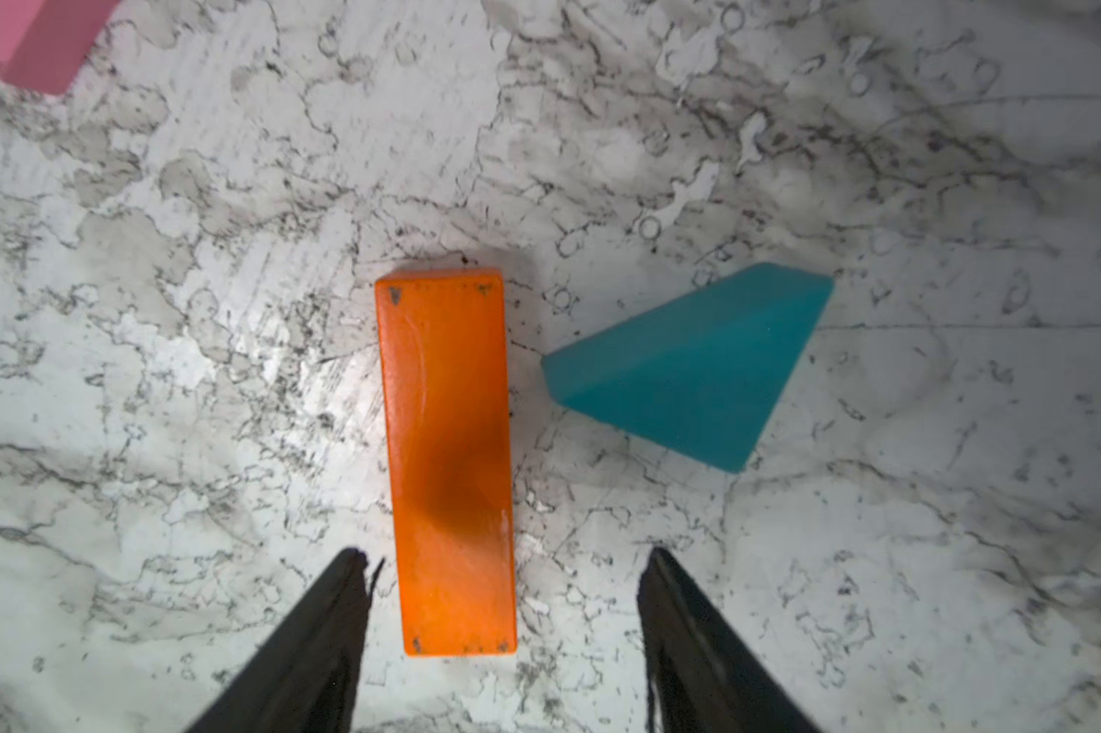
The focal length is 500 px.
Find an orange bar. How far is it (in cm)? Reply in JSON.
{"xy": [443, 308], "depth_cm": 10.8}
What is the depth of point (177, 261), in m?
0.124
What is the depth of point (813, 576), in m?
0.135
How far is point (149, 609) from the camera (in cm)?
13.8
